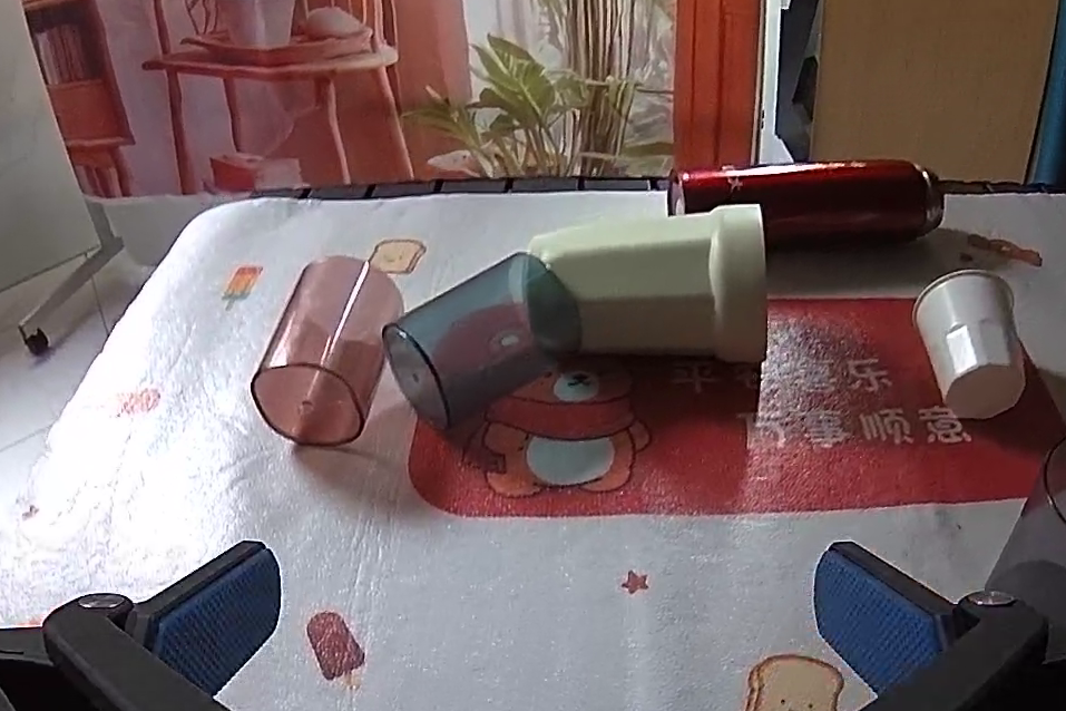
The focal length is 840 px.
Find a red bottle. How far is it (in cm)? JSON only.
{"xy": [863, 203], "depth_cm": 53.5}
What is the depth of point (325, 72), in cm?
112.0
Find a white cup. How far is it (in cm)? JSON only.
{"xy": [961, 314], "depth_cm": 42.4}
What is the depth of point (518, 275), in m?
0.455
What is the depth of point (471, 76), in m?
1.070
